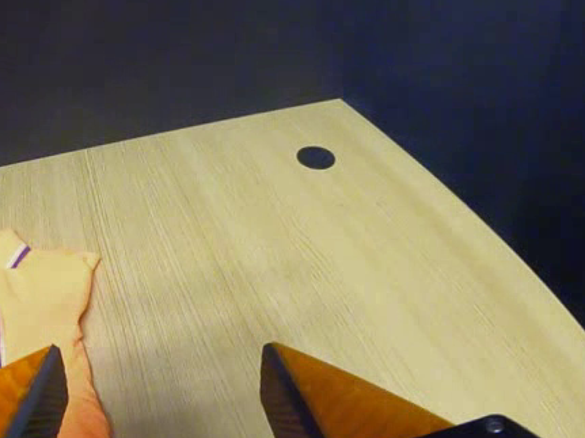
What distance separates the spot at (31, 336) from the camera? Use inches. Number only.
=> 12
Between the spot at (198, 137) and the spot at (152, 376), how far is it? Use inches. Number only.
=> 16
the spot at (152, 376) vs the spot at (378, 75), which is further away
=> spot at (378, 75)
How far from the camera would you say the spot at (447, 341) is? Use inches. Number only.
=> 15
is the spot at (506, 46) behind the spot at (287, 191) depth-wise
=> Yes
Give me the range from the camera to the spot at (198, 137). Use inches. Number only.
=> 24
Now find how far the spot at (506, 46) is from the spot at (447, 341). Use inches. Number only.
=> 24
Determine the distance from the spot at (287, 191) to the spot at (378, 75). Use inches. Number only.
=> 12
